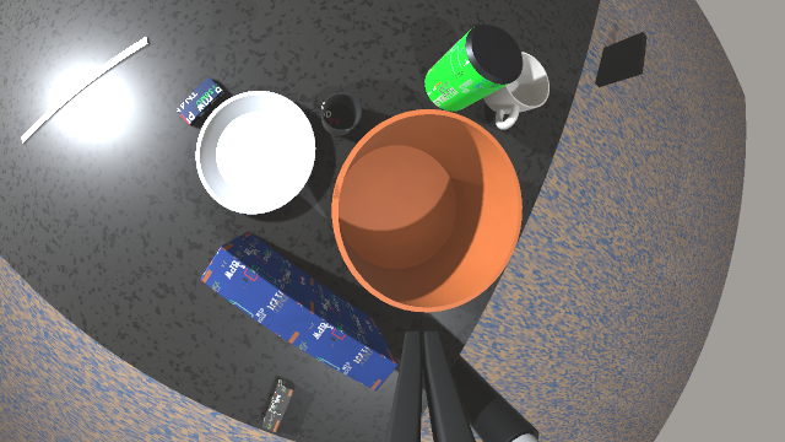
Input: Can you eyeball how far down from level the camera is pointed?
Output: 75°.
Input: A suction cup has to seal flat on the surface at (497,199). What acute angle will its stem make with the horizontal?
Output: 3°.
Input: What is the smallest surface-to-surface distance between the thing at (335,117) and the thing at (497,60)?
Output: 92 mm.
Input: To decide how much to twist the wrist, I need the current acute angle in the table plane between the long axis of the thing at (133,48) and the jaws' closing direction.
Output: 25°.
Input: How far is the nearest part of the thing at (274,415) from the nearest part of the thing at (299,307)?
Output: 99 mm.
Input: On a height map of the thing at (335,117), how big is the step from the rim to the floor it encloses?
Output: 32 mm.
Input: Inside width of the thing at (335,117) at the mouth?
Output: 40 mm.
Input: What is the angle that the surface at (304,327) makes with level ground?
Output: 0°.
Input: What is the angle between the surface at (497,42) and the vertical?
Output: 90°.
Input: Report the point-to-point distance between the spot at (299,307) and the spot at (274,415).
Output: 220 mm.
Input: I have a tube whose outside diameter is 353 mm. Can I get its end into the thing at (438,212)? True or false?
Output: False.
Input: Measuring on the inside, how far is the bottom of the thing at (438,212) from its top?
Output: 118 mm.
